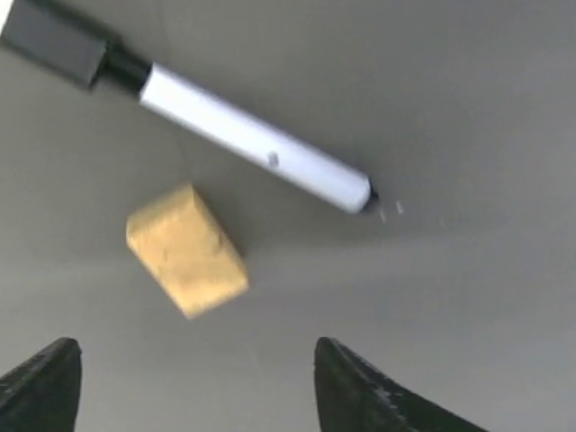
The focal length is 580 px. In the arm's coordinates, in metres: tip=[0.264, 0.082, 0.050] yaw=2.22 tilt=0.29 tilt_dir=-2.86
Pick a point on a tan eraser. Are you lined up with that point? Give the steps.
Tan eraser: at (175, 238)
Going straight down, the gripper lands at: (187, 295)
Offset right in the picture ≈ -0.003 m
Offset up in the picture ≈ 0.019 m
Picture right, in the arm's axes = (cos(yaw), sin(yaw)) = (cos(2.22), sin(2.22)) = (-0.605, 0.797)
Picture up, in the arm's axes = (-sin(yaw), cos(yaw)) = (-0.797, -0.605)
Move = offset right × picture right + offset up × picture up = -0.003 × (-0.605, 0.797) + 0.019 × (-0.797, -0.605) = (-0.013, -0.014) m
Target = tip + move = (0.264, 0.082) + (-0.013, -0.014) = (0.251, 0.068) m
Distance to move = √((-0.013)² + (-0.014)²) = 0.019 m
Lined up (within 0.02 m)? 0.019 < 0.02, so yes
